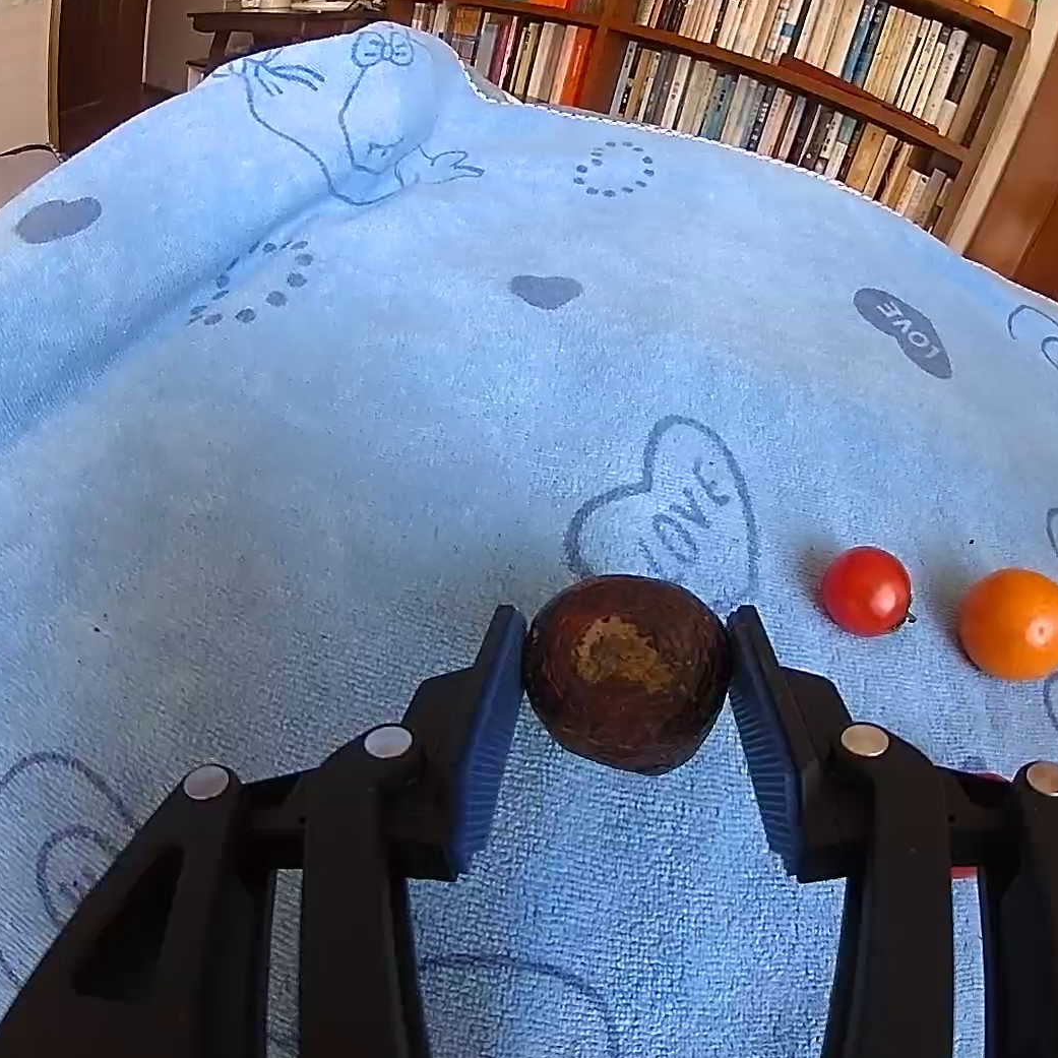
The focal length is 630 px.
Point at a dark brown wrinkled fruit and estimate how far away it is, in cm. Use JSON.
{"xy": [625, 666], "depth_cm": 10.7}
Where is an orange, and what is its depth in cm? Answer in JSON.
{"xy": [1014, 620], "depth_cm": 15.9}
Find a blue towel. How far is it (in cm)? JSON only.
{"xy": [354, 350], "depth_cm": 19.8}
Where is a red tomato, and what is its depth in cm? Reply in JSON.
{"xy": [862, 588], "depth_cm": 16.5}
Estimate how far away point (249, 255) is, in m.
0.21
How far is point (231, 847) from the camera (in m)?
0.05
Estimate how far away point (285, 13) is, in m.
1.31
